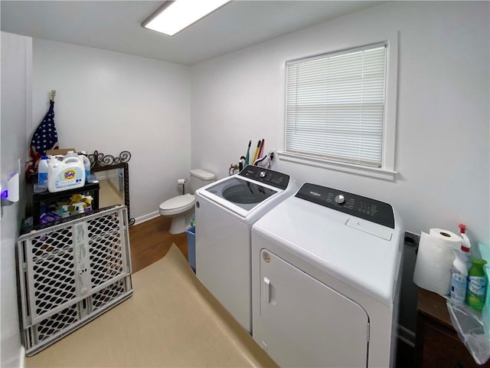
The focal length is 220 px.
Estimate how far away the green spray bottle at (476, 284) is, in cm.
107.7
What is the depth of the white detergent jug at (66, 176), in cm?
166.3
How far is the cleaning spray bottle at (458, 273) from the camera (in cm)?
111.0
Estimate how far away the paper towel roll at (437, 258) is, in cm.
118.4
